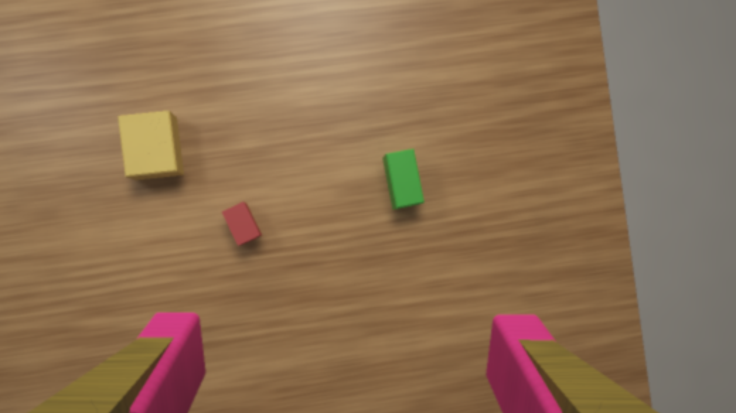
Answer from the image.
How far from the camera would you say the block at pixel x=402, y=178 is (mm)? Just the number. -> 414
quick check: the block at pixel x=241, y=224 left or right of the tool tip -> left
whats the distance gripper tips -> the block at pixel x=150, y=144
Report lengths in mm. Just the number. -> 341
